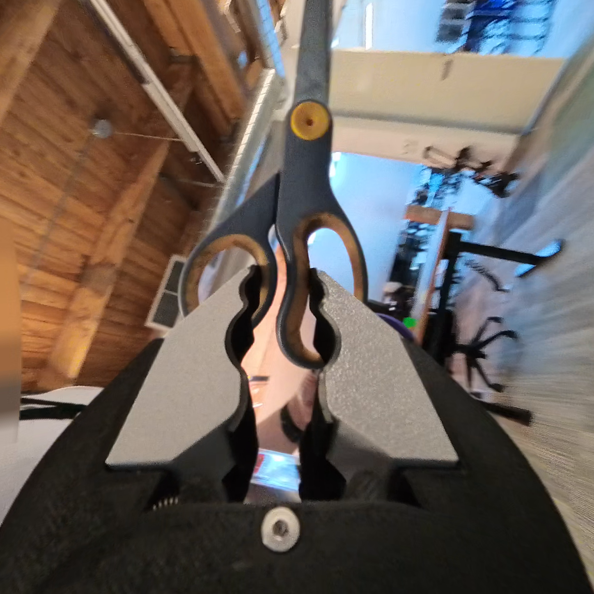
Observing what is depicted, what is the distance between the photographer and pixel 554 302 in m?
1.946

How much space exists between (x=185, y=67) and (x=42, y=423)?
3844 millimetres

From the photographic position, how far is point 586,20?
2.614 meters

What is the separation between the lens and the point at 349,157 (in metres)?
4.077

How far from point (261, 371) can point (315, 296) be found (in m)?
4.409

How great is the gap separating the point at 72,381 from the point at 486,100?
4502 mm

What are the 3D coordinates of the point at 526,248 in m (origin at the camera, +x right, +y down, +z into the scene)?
(1.746, -0.366, 2.592)

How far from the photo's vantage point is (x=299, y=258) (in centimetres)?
14.0

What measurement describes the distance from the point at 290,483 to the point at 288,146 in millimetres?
1090

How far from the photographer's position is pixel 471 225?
478.6 cm

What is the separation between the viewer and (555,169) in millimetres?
2433

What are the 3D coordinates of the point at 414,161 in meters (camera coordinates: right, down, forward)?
(1.325, -1.541, 3.837)

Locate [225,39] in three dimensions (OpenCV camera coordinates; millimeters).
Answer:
(-689, -2425, 3122)

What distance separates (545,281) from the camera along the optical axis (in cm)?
213.8

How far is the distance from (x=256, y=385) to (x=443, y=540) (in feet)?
14.285

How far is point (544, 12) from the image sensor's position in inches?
149.89

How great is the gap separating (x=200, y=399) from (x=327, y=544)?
0.040 meters

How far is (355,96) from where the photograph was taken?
358.4 cm
